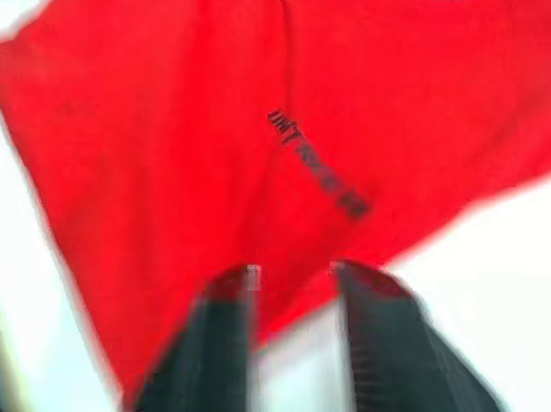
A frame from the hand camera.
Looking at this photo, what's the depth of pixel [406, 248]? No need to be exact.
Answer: Around 0.15 meters.
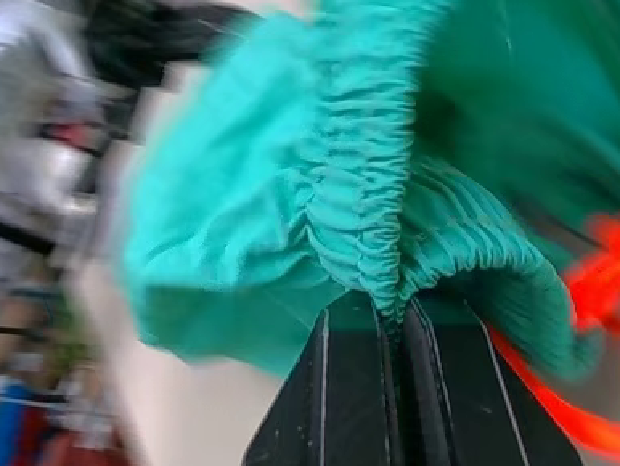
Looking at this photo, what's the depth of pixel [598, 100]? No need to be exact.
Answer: Around 0.13 meters.
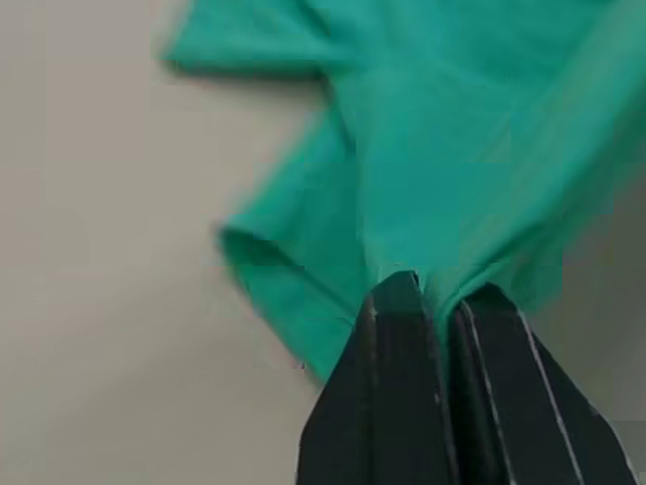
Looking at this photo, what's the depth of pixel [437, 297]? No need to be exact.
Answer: Around 0.08 meters.
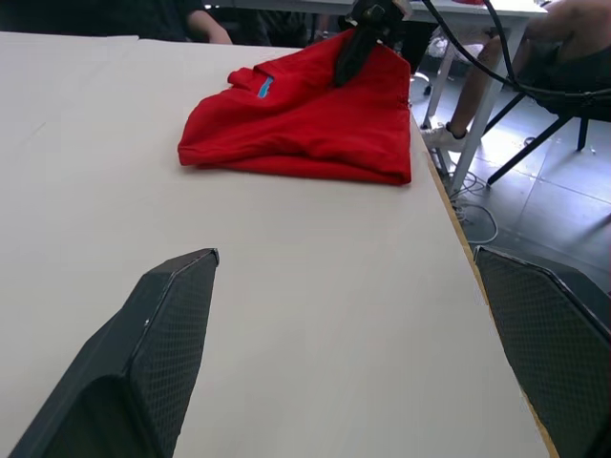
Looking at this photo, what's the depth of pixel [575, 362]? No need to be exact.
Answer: Around 0.06 meters.
